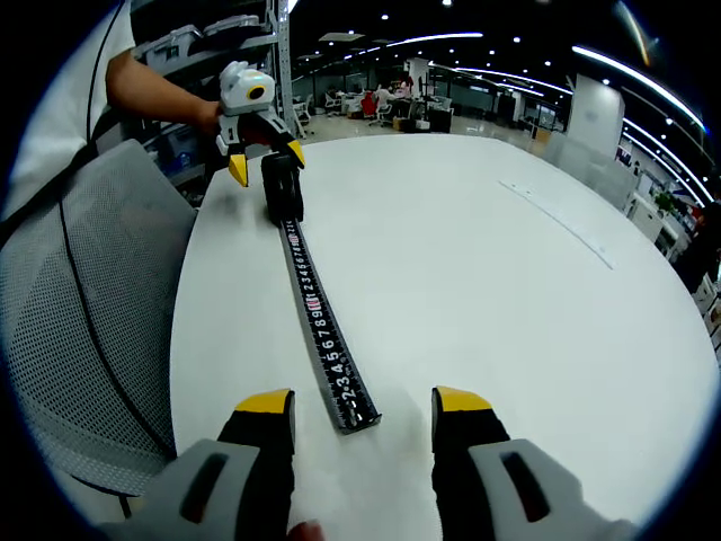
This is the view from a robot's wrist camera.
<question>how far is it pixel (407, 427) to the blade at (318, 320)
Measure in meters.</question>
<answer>0.100 meters.</answer>
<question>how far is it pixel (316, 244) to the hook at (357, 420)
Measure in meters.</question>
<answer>0.192 meters.</answer>
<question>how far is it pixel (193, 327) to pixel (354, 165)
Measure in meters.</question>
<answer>0.410 meters.</answer>
